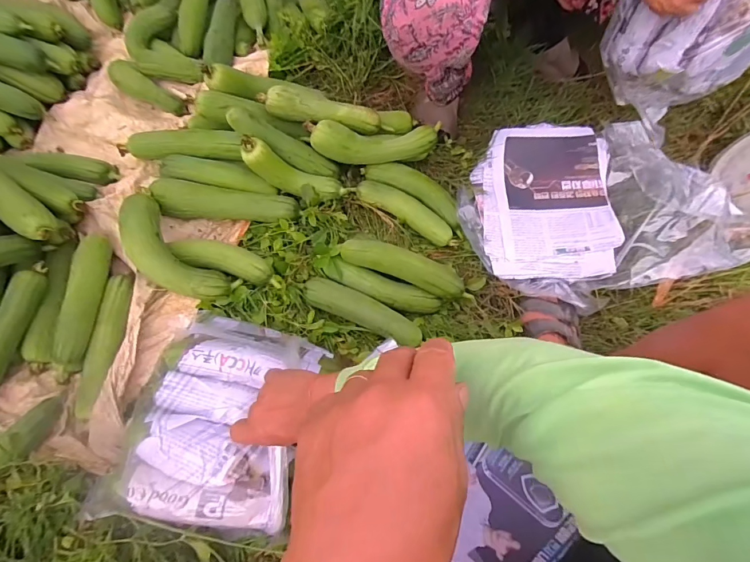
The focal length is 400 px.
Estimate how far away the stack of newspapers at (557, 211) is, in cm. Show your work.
Opposite edges: (547, 124), (547, 278)
Physical size ≈ 29.7 cm
Size in the image = 278 - 124 = 154 px
Distance from the camera = focal length × physical size / size in the image = 400 × 29.7 / 154 = 77.1 cm
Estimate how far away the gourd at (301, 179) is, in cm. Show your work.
Opposite edges: (241, 139), (345, 193)
Physical size ≈ 22.2 cm
Size in the image = √((345 - 241)² + (193 - 139)²) = 117 px
Distance from the camera = focal length × physical size / size in the image = 400 × 22.2 / 117 = 75.9 cm
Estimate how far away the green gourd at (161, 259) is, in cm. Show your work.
Opposite edges: (124, 199), (218, 298)
Physical size ≈ 23.4 cm
Size in the image = √((218 - 124)² + (298 - 199)²) = 137 px
Distance from the camera = focal length × physical size / size in the image = 400 × 23.4 / 137 = 68.3 cm
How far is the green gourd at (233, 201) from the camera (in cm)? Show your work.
Opposite edges: (150, 194), (296, 217)
Physical size ≈ 27.7 cm
Size in the image = √((296 - 150)² + (217 - 194)²) = 148 px
Distance from the camera = focal length × physical size / size in the image = 400 × 27.7 / 148 = 74.9 cm
